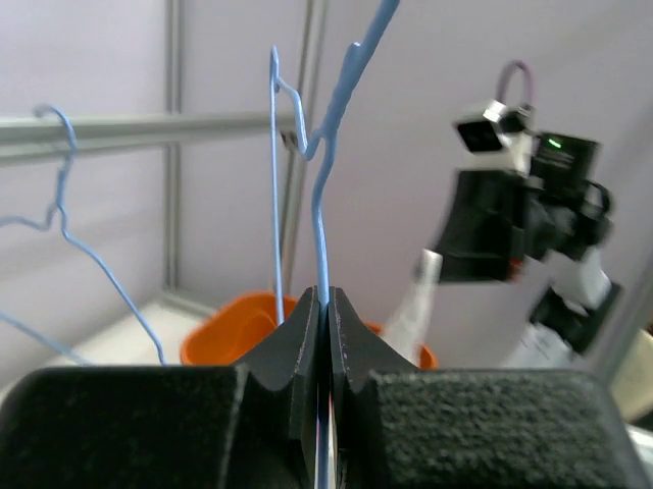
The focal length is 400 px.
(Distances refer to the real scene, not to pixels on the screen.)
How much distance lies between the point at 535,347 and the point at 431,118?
0.432m

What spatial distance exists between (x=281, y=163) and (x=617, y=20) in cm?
59.8

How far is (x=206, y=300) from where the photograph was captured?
40.99 inches

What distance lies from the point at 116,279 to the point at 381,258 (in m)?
0.604

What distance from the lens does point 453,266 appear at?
13.76 inches

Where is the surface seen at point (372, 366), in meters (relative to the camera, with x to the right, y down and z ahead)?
(0.009, 0.023, 0.079)

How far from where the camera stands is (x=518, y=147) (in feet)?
1.192

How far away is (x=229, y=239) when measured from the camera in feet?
3.260

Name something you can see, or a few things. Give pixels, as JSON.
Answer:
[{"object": "wire", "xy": [318, 204]}]

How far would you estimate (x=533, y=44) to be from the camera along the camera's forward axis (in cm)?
65.1

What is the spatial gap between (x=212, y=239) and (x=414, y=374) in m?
1.023

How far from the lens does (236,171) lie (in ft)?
3.043

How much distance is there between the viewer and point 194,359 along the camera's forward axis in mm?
643

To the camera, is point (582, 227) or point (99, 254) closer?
point (582, 227)

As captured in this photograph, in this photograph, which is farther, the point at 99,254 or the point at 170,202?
the point at 170,202

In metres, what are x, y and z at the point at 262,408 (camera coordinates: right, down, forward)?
(-0.007, 0.017, 0.044)

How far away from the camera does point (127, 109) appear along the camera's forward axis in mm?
793

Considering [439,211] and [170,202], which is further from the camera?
[170,202]
